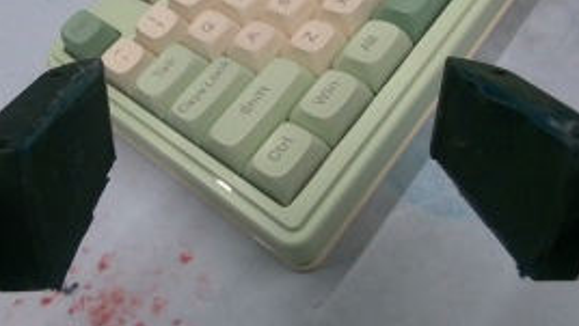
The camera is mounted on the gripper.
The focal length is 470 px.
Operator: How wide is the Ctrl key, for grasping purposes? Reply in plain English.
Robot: About 2.0 centimeters.
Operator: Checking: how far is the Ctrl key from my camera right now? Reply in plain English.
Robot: Approximately 13.8 centimeters.
